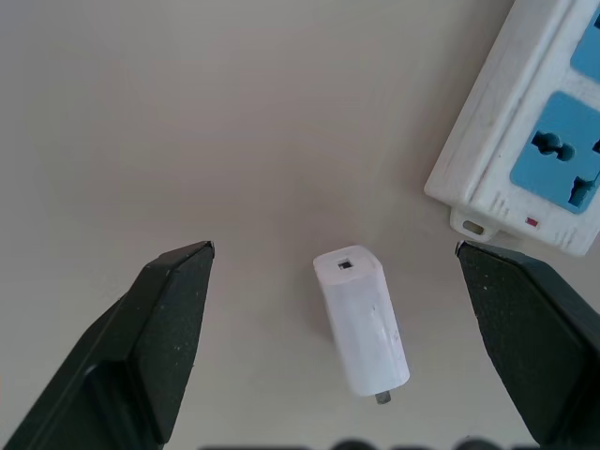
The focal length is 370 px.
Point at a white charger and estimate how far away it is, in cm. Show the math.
Pixel: (360, 320)
Opposite edges: (333, 333), (394, 315)
Size in pixels = sqrt((394 - 333)^2 + (333 - 315)^2) = 64 px
Real size ≈ 2.5 cm
Distance from the camera = focal length * real size / size in pixels = 370 * 2.5 / 64 = 14.5 cm
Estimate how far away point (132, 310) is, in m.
0.065
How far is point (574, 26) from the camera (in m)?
0.121
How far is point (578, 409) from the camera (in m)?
0.061
